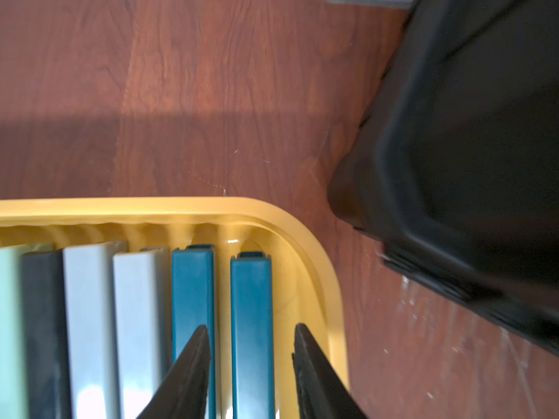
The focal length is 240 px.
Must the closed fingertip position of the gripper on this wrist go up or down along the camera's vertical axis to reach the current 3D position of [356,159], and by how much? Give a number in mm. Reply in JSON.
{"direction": "up", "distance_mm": 66}

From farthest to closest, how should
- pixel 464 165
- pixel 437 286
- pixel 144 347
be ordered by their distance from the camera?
pixel 144 347, pixel 437 286, pixel 464 165

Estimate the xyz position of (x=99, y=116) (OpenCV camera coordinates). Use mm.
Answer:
(-149, -72, 178)

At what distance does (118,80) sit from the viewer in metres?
0.18

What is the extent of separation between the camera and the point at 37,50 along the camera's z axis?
0.575 feet

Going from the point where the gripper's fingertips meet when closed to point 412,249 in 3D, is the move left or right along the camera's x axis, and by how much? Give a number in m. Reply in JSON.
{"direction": "right", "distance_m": 0.052}

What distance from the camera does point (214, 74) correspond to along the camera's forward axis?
0.19 m

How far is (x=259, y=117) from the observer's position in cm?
18.9

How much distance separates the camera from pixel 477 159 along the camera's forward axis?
0.193 ft

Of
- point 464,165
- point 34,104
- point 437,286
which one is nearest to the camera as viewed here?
point 464,165

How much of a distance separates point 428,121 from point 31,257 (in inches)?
8.57

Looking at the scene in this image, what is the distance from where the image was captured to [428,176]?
7.1cm

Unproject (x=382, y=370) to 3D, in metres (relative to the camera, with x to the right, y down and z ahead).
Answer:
(0.077, 0.115, 0.189)

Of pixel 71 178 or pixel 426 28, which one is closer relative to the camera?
pixel 426 28

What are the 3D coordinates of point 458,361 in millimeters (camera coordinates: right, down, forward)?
(134, 108, 195)

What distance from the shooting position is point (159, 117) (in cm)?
18.2

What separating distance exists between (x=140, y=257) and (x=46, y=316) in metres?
0.07

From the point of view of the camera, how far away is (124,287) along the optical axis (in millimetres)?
139

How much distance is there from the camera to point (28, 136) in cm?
17.1

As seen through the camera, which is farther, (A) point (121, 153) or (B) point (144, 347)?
(A) point (121, 153)

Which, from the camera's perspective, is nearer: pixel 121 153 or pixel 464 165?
pixel 464 165

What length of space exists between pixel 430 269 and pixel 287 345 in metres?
0.12

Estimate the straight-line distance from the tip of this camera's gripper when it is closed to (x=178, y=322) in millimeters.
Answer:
80

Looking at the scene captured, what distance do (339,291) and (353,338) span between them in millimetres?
94

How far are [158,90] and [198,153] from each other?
6.0 centimetres

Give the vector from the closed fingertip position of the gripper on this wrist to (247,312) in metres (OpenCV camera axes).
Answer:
(-0.012, 0.012, 0.055)
